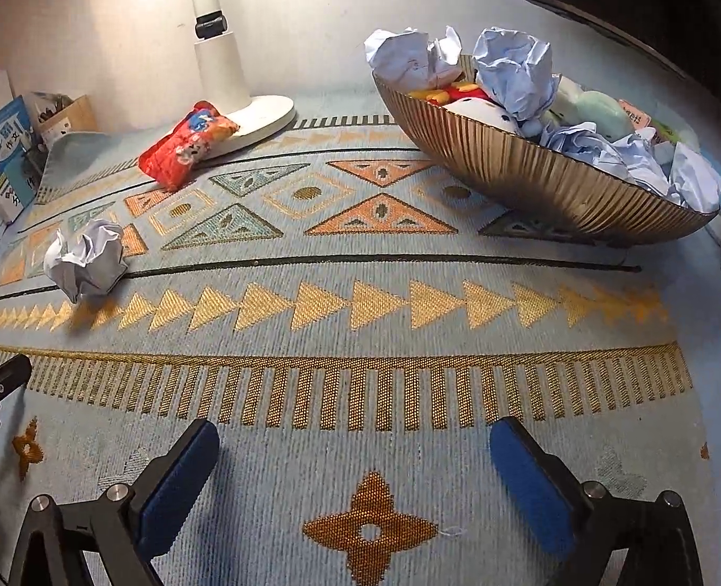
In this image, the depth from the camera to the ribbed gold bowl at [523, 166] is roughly 118mm.
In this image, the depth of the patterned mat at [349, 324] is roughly 143mm.
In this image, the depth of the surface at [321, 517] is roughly 91mm.
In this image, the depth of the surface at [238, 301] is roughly 154mm.
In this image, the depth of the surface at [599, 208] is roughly 111mm.
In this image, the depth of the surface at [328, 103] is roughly 341mm.
